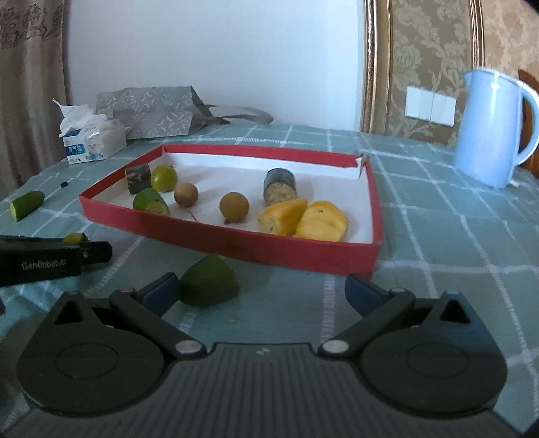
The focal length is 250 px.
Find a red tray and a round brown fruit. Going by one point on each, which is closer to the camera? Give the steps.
Red tray: pixel (330, 257), depth ≈ 17.6 cm
Round brown fruit: pixel (234, 204), depth ≈ 24.2 cm
Depths: 17.6 < 24.2
Closer to the camera: red tray
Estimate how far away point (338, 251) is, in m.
0.171
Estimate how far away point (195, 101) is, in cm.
52.9
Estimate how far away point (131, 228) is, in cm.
23.1
